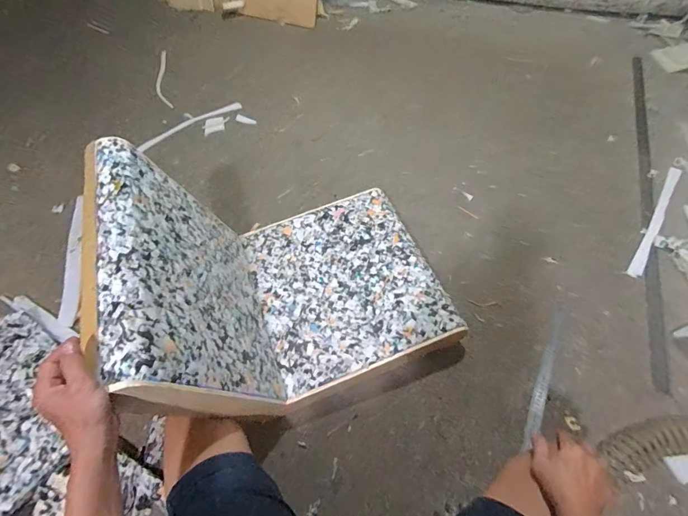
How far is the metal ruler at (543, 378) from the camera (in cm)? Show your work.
Edge pixels: (560, 306), (527, 450)
Physical span ≈ 36.8 cm
Span in the image = √((560 − 527)² + (450 − 306)²) = 148 px
Focal length ≈ 360 px
Distance from the camera = focal length × physical span / span in the image = 360 × 36.8 / 148 = 89.5 cm
